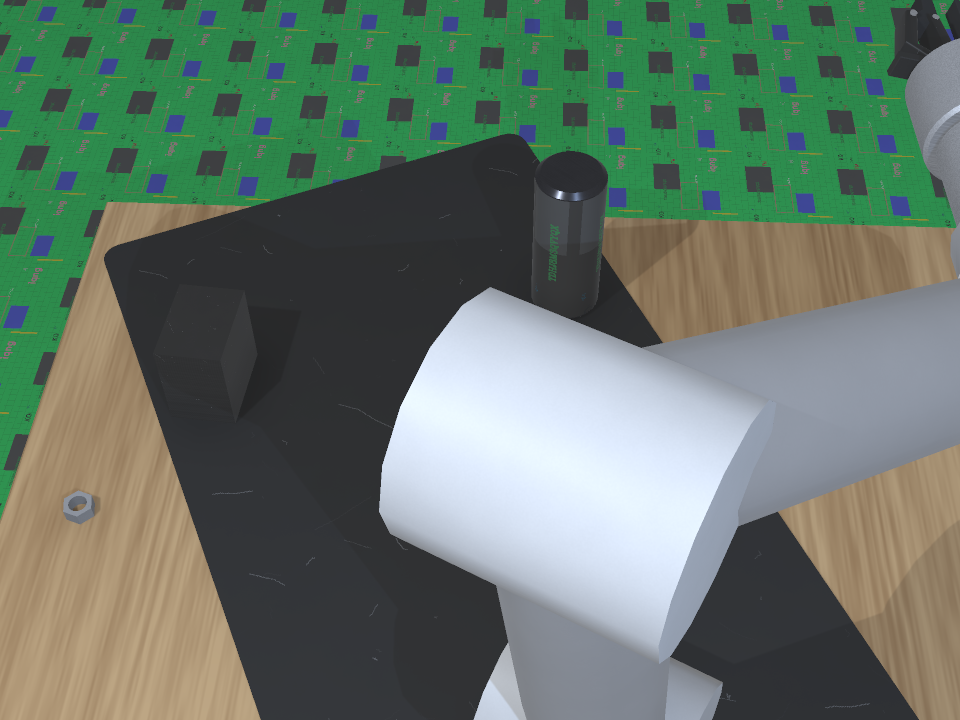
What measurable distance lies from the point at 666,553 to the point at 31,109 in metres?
2.41

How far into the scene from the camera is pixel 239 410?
1006 millimetres

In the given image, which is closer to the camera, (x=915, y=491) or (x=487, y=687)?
(x=487, y=687)

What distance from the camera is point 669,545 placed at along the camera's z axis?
41.4cm

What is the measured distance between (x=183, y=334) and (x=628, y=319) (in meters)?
0.34

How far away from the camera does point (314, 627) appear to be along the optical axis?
88.9 cm

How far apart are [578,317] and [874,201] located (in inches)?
58.78

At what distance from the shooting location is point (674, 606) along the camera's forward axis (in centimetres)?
42.8

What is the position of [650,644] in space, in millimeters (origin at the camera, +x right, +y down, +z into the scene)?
(55, 91, 433)

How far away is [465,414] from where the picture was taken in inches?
17.24

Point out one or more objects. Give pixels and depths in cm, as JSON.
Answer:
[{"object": "can", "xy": [568, 232], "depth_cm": 98.5}]

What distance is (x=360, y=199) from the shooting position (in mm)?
1153

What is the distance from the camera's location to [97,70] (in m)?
2.66

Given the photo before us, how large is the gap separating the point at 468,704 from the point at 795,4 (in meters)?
2.25

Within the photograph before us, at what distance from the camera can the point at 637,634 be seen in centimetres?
43.2

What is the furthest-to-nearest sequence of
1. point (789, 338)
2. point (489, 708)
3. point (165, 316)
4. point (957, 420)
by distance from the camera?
point (165, 316) → point (489, 708) → point (957, 420) → point (789, 338)

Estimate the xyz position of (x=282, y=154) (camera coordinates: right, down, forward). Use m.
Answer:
(-0.365, -0.380, 2.491)

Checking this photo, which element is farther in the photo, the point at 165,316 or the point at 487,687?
the point at 165,316
